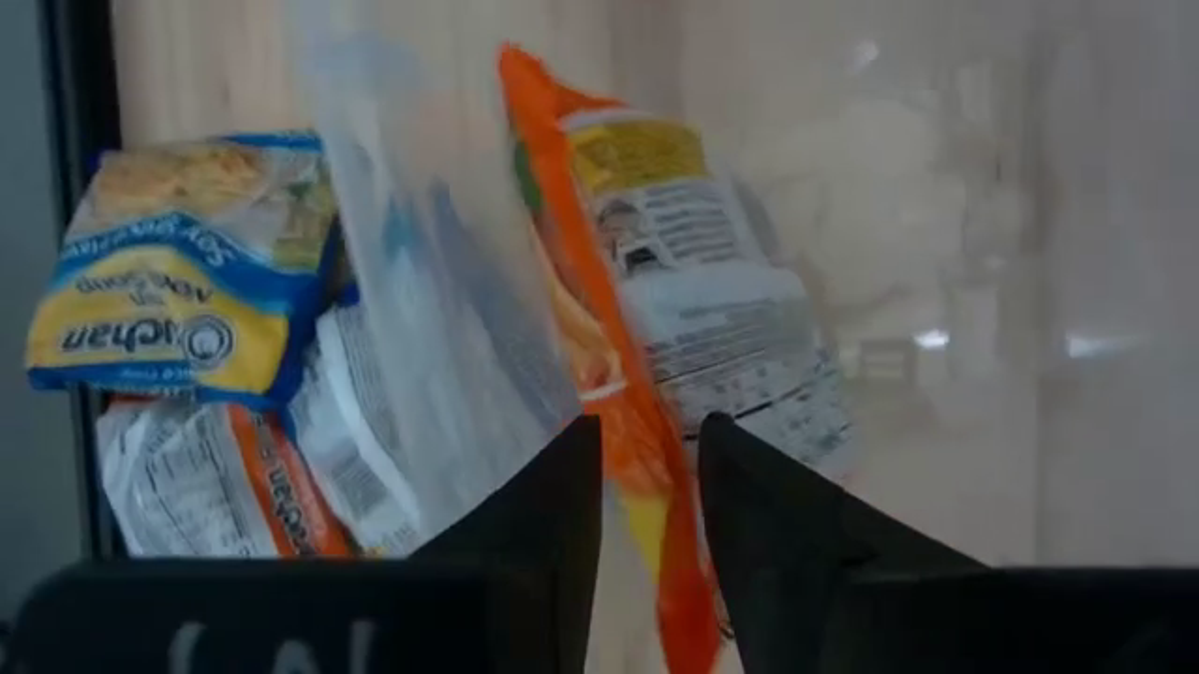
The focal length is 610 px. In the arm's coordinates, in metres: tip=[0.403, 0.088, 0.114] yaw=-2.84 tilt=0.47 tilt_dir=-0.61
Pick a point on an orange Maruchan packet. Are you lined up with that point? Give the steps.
Orange Maruchan packet: pixel (645, 356)
Going straight down, the gripper lands at: (659, 448)
Offset right in the image ≈ -0.002 m
Offset up in the image ≈ 0.017 m
Image right, in the arm's axes = (cos(yaw), sin(yaw)) = (cos(-2.84), sin(-2.84)) = (-0.955, -0.297)
Image up, in the arm's axes = (-sin(yaw), cos(yaw)) = (0.297, -0.955)
Move = offset right × image right + offset up × image up = -0.002 × (-0.955, -0.297) + 0.017 × (0.297, -0.955) = (0.007, -0.016) m
New position = tip + move = (0.403, 0.088) + (0.007, -0.016) = (0.410, 0.072) m
Distance to move = √(0.007² + (-0.016)²) = 0.017 m
Lined up (within 0.02 m)? 0.017 < 0.02, so yes
